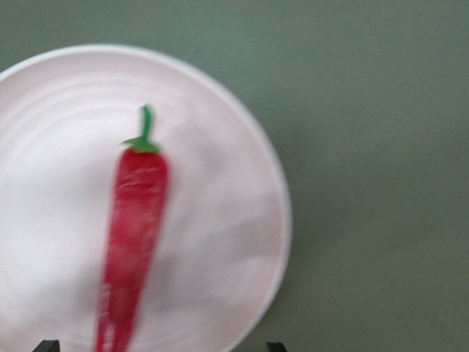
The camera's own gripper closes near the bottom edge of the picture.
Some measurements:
How far does the hand need to go straight ahead to be even with the chili pepper in cm?
3.9cm
Is the chili pepper positioned to the left or right of the gripper in this frame?
Left
Which way, up or down in the wrist camera picture, should the jaws move so they point straight at the chili pepper?
Up
